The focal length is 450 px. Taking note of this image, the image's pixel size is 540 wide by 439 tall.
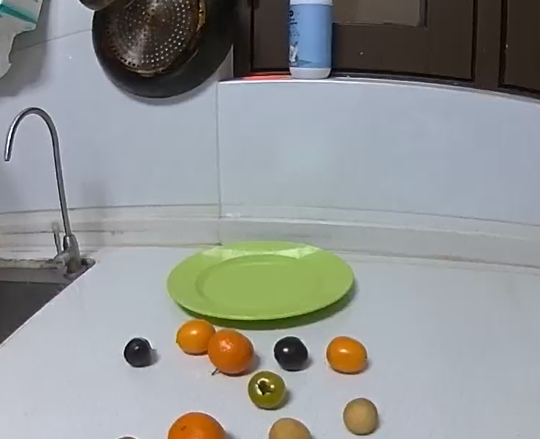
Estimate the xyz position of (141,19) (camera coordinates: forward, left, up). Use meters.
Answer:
(0.566, 0.180, 0.283)

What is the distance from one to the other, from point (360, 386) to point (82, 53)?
0.62 m

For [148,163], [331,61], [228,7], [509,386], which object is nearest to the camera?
[509,386]

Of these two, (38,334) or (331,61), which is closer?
(38,334)

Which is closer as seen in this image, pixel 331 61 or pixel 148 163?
pixel 331 61

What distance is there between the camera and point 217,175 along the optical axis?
66.1 cm

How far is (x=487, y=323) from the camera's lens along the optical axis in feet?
1.43

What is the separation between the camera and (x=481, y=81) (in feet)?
1.99

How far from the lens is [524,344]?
39.2cm

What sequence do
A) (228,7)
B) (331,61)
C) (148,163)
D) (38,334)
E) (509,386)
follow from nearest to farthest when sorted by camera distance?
(509,386)
(38,334)
(228,7)
(331,61)
(148,163)

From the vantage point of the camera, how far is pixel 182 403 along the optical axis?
0.33 metres

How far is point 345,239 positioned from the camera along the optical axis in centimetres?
63.6

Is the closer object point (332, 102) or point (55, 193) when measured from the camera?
point (332, 102)

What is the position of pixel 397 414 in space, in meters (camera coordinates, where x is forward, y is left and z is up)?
(0.308, -0.096, -0.146)

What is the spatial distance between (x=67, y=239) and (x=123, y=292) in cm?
16.5

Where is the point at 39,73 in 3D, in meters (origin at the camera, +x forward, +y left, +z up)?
(0.661, 0.384, 0.260)

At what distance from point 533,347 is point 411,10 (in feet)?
1.68

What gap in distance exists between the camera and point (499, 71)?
23.53 inches

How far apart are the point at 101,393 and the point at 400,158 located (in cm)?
47.4

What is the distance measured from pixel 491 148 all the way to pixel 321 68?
259mm

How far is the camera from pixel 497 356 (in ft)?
1.23

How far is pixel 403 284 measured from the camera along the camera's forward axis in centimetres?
53.5

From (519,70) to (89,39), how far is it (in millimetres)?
652
